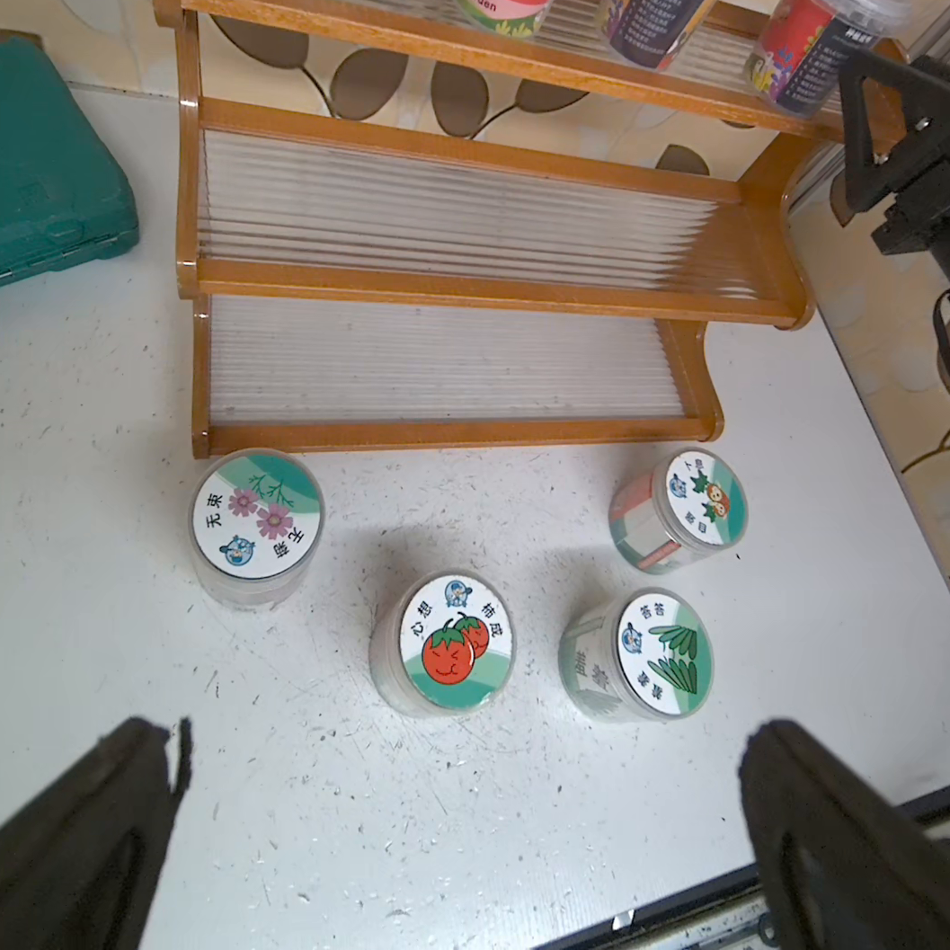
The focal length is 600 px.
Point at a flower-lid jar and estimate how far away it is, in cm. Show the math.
Location: (256, 525)
Edge pixels: (191, 524), (321, 531)
Span in pixels = √((321 - 191)² + (531 - 524)²) = 130 px
True span ≈ 7.7 cm
Depth = focal length × true span / span in pixels = 600 × 7.7 / 130 = 35.5 cm
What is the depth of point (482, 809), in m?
0.424
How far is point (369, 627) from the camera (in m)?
0.450
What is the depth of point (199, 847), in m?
0.366
